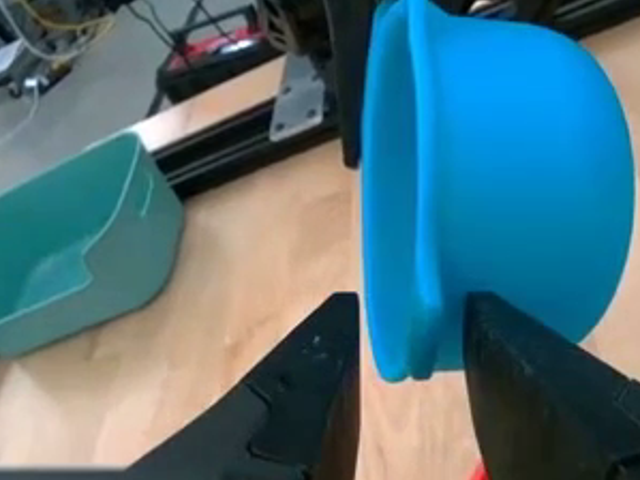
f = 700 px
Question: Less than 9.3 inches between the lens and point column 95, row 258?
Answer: No.

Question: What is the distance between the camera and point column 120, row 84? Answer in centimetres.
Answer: 332.0 centimetres.

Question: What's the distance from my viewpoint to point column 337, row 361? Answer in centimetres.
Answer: 7.8 centimetres.

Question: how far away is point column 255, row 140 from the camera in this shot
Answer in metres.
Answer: 0.609 metres.

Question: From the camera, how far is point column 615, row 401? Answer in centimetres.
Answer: 6.7 centimetres.

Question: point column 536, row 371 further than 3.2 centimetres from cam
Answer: Yes.

